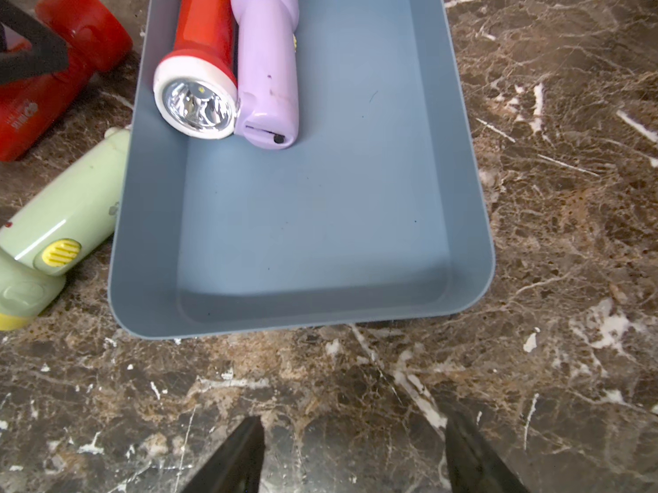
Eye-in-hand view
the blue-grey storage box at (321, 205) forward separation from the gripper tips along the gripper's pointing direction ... 4.9 in
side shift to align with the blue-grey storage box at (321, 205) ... 0.9 in left
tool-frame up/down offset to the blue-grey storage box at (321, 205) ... 1.3 in up
